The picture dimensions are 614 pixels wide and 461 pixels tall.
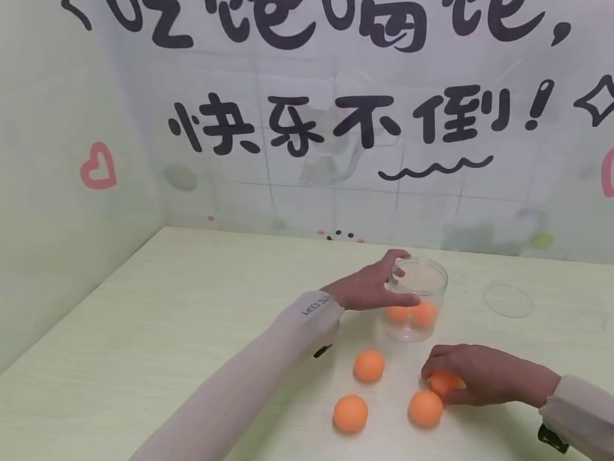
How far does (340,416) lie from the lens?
16.14 inches

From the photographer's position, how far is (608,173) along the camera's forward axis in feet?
1.67

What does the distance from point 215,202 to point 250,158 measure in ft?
0.46

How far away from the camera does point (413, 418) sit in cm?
40.8

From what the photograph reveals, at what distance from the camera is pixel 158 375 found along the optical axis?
50.4 centimetres

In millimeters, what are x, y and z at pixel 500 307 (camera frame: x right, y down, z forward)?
(327, 147, 547)

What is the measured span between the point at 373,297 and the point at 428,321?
0.14 metres

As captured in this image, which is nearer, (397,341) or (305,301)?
(305,301)

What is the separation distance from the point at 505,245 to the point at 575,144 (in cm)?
24.7

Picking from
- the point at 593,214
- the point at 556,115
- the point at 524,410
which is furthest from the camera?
the point at 593,214

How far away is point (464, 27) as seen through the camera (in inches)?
17.18

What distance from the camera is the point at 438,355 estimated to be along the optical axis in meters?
0.42

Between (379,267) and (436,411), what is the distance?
0.667 feet

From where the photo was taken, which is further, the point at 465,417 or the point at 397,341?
the point at 397,341

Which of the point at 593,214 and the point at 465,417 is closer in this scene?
the point at 465,417

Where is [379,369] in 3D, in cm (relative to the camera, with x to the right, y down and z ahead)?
(9.8, 20.5, 46.4)

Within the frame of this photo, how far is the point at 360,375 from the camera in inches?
18.19

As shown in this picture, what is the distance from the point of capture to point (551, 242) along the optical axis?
0.61 meters

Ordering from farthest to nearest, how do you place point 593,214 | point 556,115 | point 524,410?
1. point 593,214
2. point 556,115
3. point 524,410

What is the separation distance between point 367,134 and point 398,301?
31.2 cm

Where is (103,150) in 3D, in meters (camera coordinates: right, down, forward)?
(-0.305, -0.136, 0.594)

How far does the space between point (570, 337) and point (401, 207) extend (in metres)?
0.37

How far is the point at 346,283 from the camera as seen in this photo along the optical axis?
1.492 feet
